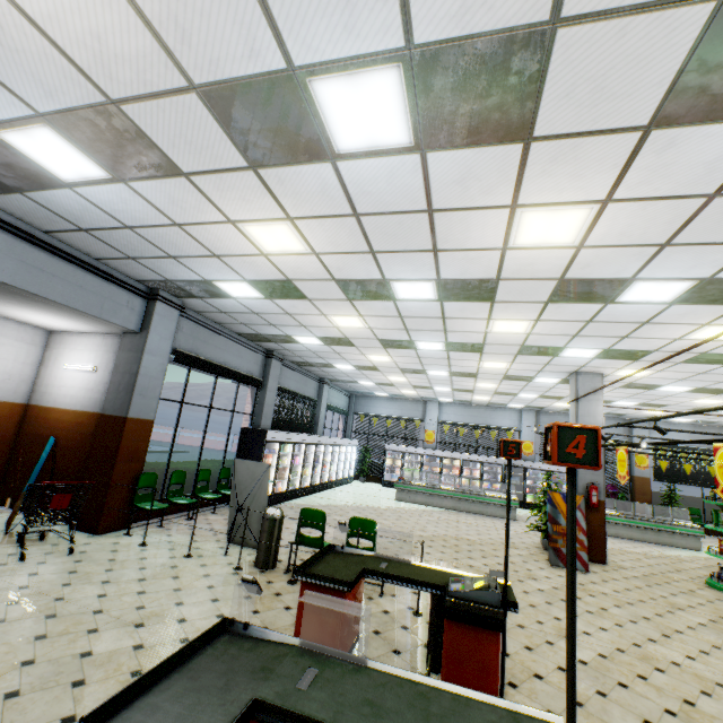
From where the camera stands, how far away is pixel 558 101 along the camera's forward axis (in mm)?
2717

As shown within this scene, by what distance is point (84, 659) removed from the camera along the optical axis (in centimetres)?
346

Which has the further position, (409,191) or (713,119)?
(409,191)

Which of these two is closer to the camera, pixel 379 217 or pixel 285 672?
pixel 285 672

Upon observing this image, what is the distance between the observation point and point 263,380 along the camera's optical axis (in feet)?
40.8

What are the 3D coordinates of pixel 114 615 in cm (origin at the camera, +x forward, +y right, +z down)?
(426, -291, 299)

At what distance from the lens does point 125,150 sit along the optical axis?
3.80 m

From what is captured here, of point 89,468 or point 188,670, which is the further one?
point 89,468

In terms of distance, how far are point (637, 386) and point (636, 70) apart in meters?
11.6

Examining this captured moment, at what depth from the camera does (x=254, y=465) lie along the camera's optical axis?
7.27 meters

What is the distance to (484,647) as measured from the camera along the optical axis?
3.26 metres

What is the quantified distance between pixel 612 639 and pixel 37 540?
30.5 ft

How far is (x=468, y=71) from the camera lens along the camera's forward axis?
2.59m

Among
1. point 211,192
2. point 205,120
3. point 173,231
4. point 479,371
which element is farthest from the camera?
point 479,371

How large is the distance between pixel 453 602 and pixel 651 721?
2483 millimetres

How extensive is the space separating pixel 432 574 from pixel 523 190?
4243 millimetres

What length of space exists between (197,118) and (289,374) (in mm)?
11558

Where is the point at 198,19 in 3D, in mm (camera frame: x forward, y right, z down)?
(2467, -1114, -2332)

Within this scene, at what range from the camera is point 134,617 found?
4.27 metres

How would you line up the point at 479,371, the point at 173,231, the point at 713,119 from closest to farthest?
1. the point at 713,119
2. the point at 173,231
3. the point at 479,371

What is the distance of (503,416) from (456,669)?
1808 centimetres

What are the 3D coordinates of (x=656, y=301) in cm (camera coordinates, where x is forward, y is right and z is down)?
(564, 461, -94)

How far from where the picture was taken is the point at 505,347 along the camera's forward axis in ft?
29.5
